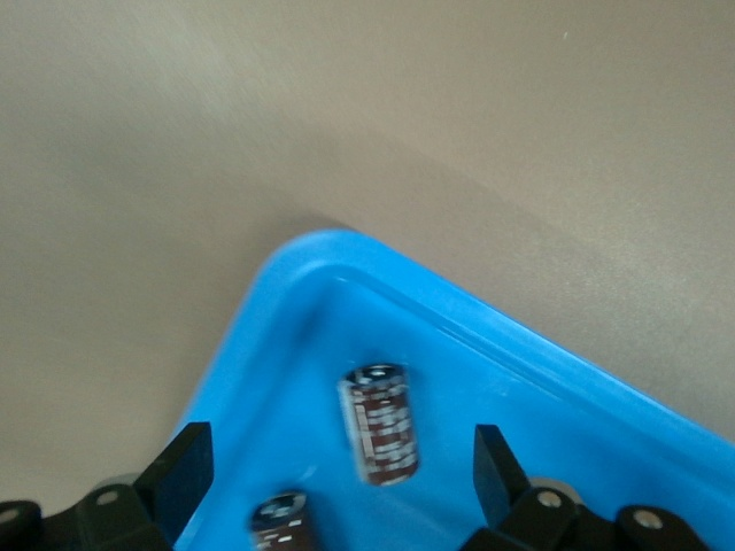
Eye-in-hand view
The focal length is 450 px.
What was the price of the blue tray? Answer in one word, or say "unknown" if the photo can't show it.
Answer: Unknown
For the log: distance between the point at (505, 107) and the dark brown electrolytic capacitor at pixel (379, 423)?
Answer: 146 mm
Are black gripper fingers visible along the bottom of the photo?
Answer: Yes, black gripper fingers are visible at the bottom left and bottom right.
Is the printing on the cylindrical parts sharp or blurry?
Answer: The printing is blurry and can't be read clearly.
I need to know: is the tray at pixel (299, 310) over 420 mm from the camera? (Y/N)
Answer: N
